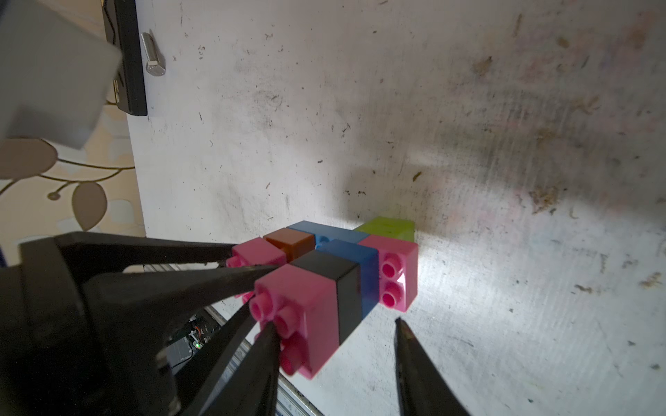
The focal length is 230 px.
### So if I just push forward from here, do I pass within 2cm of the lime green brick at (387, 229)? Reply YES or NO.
NO

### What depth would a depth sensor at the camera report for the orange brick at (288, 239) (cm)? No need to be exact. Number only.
16

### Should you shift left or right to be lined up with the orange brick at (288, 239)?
left

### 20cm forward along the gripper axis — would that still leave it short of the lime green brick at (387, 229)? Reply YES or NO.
NO

